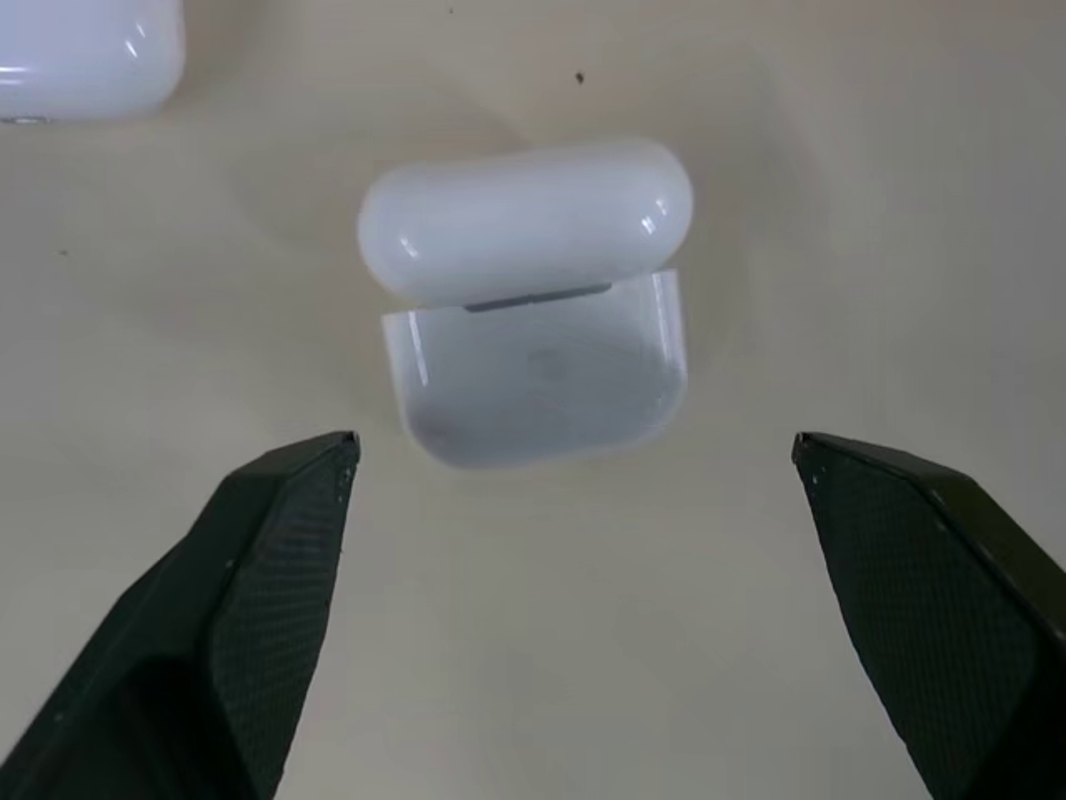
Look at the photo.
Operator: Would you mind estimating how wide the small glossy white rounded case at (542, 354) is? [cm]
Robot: 4.9
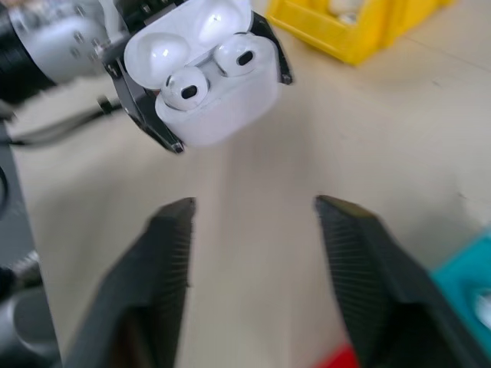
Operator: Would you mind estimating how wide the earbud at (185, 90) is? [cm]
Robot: 1.8
